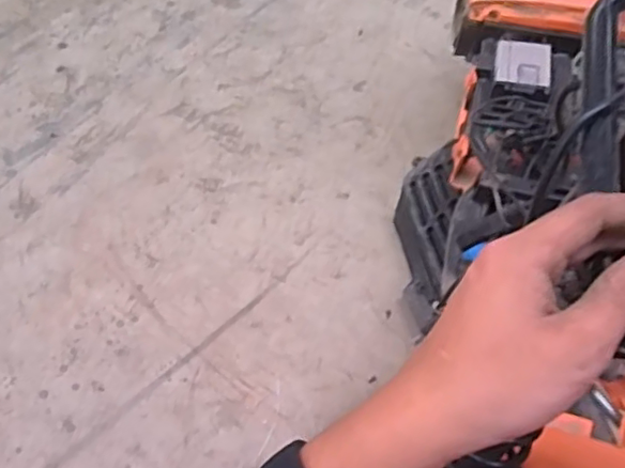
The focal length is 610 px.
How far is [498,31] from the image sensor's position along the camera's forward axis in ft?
3.022

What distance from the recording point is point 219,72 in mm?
1307

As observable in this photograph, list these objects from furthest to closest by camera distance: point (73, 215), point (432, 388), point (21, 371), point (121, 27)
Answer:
point (121, 27)
point (73, 215)
point (21, 371)
point (432, 388)

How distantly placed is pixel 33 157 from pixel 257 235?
453 mm

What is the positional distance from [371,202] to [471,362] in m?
0.872

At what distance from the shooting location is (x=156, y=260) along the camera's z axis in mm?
1005

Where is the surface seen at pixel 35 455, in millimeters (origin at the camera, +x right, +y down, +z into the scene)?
(-379, 304, 778)

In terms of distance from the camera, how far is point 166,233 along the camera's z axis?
40.93 inches

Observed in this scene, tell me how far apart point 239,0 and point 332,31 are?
23.8 cm

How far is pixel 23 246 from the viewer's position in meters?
0.983

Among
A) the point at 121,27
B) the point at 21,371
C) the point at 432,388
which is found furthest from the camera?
the point at 121,27

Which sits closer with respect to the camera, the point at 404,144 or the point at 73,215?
the point at 73,215

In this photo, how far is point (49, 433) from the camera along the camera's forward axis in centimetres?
79.7

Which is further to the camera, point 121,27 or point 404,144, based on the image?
point 121,27

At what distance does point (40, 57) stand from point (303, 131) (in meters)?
0.596

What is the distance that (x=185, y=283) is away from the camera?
3.226 feet

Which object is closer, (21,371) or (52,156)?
(21,371)

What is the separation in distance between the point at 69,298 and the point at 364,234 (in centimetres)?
50.5

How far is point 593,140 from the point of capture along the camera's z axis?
1.188ft

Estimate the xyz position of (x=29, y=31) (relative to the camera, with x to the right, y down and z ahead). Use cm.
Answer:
(-63.7, -45.3, 132.1)

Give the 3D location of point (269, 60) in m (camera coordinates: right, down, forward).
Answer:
(-0.103, -0.371, 1.345)

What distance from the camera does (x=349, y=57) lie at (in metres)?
1.379

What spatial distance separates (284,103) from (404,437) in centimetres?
107.7
